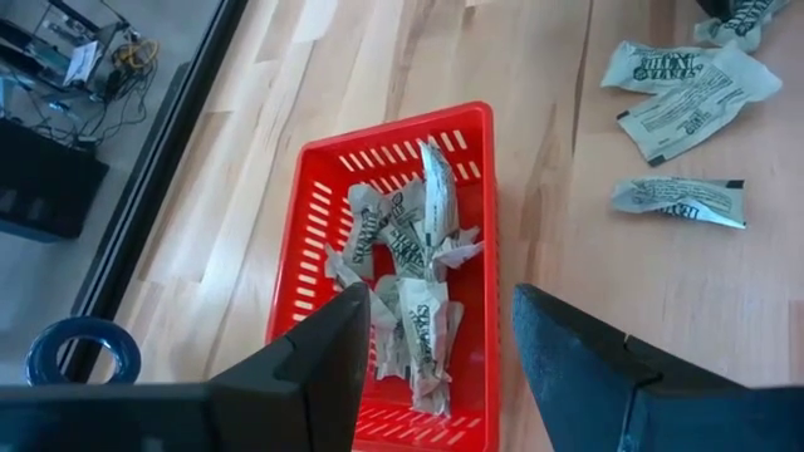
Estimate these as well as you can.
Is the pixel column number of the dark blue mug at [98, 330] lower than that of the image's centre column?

yes

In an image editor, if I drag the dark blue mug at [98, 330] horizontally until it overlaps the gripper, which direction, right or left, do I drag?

right

